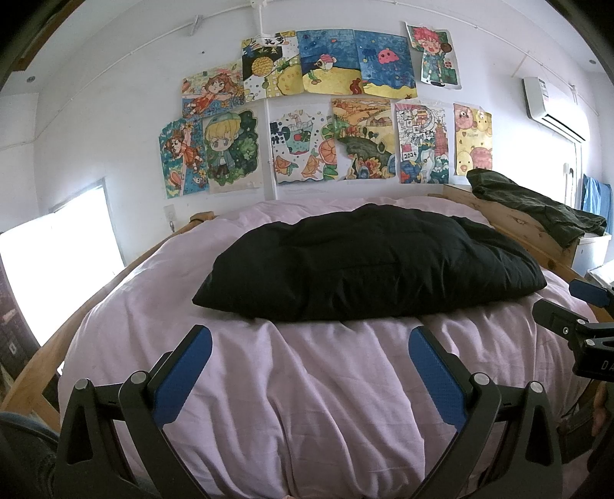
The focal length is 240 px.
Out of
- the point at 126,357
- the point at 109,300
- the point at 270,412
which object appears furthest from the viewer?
the point at 109,300

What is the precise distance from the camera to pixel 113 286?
0.40m

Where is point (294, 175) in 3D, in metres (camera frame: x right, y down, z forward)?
(-0.056, -0.346, 0.941)

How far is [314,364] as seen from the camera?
0.22m

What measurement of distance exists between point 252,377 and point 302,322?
0.299ft

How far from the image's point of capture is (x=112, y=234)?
3.587ft

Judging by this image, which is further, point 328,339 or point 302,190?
point 302,190

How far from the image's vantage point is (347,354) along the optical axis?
9.04 inches

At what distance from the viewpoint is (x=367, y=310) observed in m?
0.26

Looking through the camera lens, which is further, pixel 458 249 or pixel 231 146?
pixel 231 146

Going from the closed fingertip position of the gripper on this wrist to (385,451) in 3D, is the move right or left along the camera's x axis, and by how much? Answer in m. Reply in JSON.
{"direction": "right", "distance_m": 0.071}

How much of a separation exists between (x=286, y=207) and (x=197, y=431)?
73.0cm

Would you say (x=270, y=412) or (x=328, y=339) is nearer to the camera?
(x=270, y=412)

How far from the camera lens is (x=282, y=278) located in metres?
0.27

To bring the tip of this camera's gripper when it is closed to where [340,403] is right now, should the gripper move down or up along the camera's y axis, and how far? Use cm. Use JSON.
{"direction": "down", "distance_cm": 10.4}

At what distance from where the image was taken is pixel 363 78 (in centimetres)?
75.2

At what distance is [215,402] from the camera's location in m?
0.19

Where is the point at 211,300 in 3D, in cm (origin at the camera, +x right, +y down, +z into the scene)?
(-11.4, 5.0, 25.9)

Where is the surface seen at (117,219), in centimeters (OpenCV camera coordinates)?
(-113.7, -23.0, 104.3)

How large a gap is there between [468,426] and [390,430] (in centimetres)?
17.0

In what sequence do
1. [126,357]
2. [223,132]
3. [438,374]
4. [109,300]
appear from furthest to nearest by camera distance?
[223,132] → [109,300] → [126,357] → [438,374]

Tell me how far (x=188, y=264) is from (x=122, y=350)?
243mm

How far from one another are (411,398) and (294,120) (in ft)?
3.23

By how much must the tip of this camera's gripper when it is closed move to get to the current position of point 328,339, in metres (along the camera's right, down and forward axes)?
(0.024, 0.056, 0.117)

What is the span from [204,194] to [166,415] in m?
1.08

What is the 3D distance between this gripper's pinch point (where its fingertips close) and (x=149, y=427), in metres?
0.10

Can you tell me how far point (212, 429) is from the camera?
0.17 m
